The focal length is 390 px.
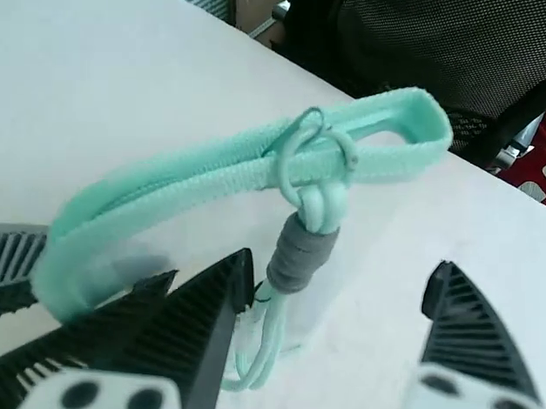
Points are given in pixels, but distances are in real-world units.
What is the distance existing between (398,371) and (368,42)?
0.46 meters

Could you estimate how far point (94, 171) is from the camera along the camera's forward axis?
0.37m

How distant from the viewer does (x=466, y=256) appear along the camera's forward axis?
380 mm

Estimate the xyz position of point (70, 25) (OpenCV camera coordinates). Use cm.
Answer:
(-24.0, -21.3, 47.7)

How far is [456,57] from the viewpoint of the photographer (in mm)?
527

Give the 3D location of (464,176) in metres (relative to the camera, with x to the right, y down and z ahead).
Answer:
(0.216, -0.032, 0.438)

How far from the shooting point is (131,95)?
430 millimetres

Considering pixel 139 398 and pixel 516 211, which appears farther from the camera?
pixel 516 211

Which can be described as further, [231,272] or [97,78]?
[97,78]

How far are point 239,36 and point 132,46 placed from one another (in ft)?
0.44

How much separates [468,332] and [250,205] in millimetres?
292

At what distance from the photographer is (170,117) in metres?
0.42

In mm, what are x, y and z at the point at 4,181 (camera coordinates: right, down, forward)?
(-237, -20, 355)

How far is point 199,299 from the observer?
105 mm

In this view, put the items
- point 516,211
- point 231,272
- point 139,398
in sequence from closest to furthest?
1. point 139,398
2. point 231,272
3. point 516,211

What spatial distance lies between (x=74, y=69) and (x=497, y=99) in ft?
1.85

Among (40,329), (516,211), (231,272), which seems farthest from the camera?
(516,211)

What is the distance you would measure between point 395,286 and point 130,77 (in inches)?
14.06

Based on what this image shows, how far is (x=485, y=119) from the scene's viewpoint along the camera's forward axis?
61.1cm

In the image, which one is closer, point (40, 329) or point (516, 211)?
point (40, 329)

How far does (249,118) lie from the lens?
1.432 ft

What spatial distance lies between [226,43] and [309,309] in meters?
0.35

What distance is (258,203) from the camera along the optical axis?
1.244ft
